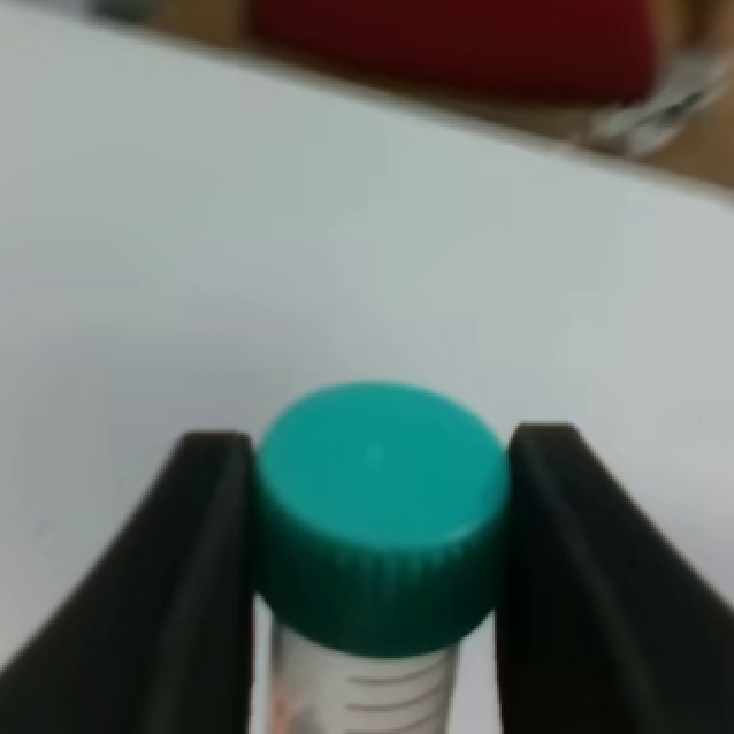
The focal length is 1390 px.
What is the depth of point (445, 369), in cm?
56.1
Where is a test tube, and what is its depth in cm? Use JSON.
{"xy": [383, 479], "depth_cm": 11.1}
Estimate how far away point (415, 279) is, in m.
0.60
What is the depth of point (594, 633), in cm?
9.0
